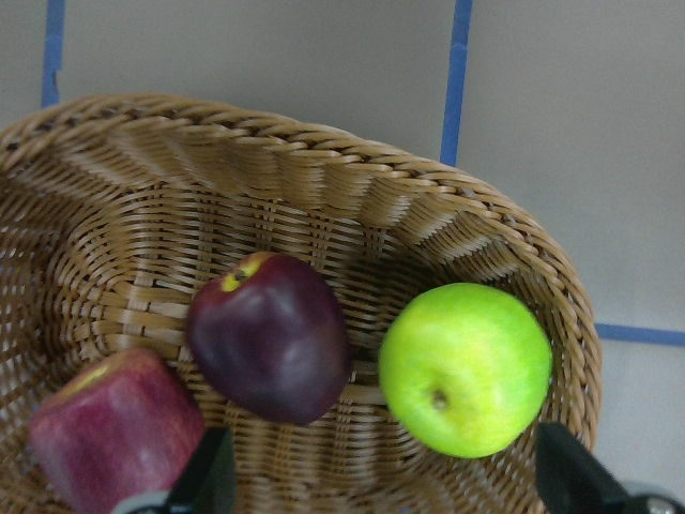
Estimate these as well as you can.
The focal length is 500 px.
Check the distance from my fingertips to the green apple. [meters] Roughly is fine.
about 0.08 metres

